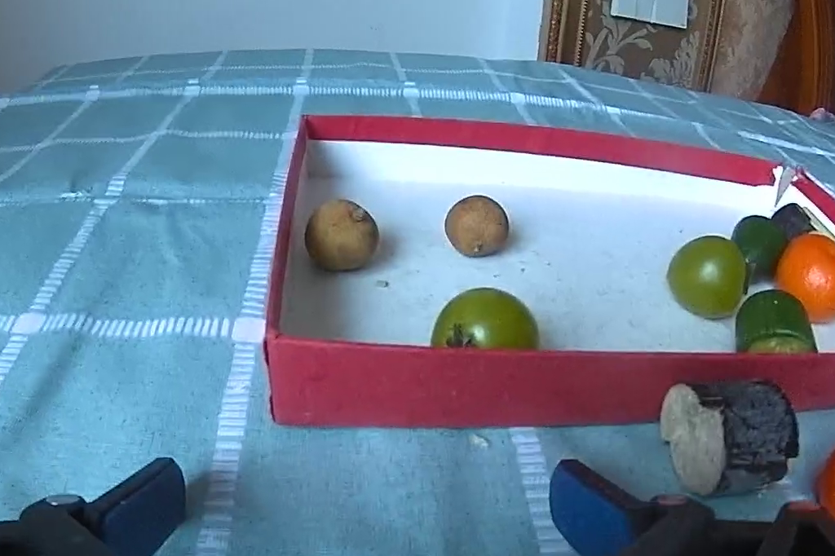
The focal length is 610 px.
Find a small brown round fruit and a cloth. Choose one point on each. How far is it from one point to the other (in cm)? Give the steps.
Small brown round fruit: pixel (342, 237), depth ≈ 22.8 cm
Cloth: pixel (39, 315), depth ≈ 21.6 cm
Gap in the image plane ≈ 12.4 cm
Depth gap = 22.8 - 21.6 = 1.2 cm
Distance = sqrt(gap in the image plane^2 + depth gap^2) = sqrt(12.4^2 + 1.2^2) = 12.5 cm
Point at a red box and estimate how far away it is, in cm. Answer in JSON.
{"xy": [600, 212], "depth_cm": 30.3}
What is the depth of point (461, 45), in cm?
85.9
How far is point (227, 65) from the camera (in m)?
0.550
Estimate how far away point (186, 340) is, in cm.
21.0
